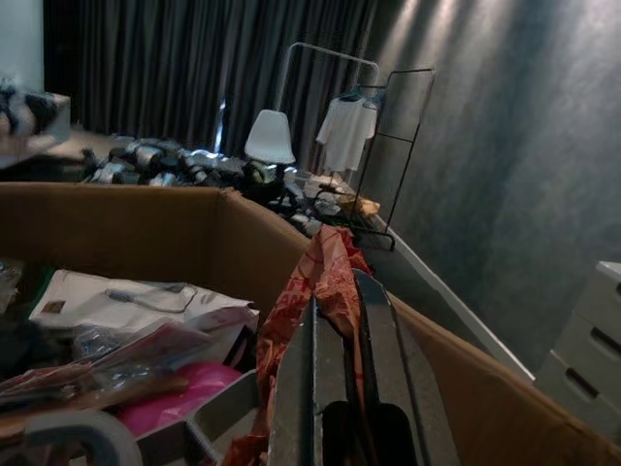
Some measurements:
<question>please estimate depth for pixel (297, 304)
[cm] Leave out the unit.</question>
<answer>12.3</answer>
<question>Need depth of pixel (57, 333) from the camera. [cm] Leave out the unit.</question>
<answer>34.3</answer>
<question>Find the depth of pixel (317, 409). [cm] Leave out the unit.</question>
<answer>6.6</answer>
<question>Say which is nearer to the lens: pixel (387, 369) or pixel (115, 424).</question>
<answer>pixel (387, 369)</answer>
